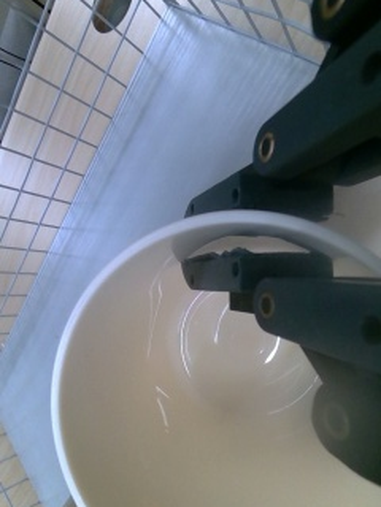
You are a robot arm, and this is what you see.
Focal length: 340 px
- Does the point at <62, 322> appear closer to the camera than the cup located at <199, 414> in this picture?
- no
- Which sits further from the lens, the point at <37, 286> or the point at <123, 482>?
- the point at <37, 286>
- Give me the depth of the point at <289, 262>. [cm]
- 7.9 cm
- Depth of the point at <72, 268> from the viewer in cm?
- 28.6 cm
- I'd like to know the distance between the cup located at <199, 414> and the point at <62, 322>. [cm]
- 17.2 cm
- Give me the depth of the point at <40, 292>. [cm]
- 31.0 cm
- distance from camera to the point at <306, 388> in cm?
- 15.2 cm
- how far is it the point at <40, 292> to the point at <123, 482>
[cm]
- 23.5 cm
